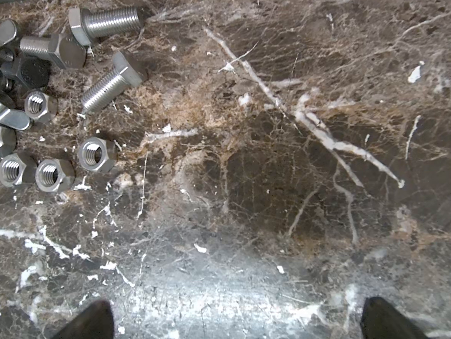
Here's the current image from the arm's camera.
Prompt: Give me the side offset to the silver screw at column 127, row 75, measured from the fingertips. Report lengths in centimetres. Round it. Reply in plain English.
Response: About 8 cm to the left.

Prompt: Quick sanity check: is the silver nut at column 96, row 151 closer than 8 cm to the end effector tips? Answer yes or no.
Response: no

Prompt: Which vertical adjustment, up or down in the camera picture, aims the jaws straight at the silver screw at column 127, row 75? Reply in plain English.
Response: Direction: up.

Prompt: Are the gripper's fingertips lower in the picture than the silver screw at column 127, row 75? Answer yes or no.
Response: Yes.

